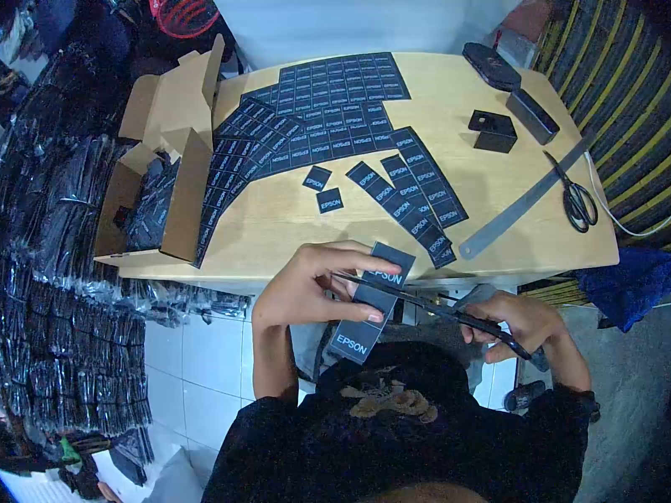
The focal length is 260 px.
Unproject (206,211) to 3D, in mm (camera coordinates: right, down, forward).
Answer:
(-256, -81, 464)

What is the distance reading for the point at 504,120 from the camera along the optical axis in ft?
1.158

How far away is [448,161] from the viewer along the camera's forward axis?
409 millimetres

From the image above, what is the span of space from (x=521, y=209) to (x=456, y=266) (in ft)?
0.575

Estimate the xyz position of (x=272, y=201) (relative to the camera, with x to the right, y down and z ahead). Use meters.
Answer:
(-0.110, -0.088, 0.437)

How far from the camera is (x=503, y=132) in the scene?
358 mm

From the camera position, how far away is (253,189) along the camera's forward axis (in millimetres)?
453

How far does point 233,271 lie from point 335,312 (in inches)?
10.48

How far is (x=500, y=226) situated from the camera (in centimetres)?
36.8

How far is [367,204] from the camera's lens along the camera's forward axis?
0.409 metres

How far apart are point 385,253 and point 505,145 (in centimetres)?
36.2

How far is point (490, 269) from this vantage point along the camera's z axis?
0.366 m

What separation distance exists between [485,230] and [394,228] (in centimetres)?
15.7

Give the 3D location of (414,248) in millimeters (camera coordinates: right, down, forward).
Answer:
(119, -5, 379)

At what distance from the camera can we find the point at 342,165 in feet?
1.447

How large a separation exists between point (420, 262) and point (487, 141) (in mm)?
258

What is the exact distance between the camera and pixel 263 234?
42.1 centimetres
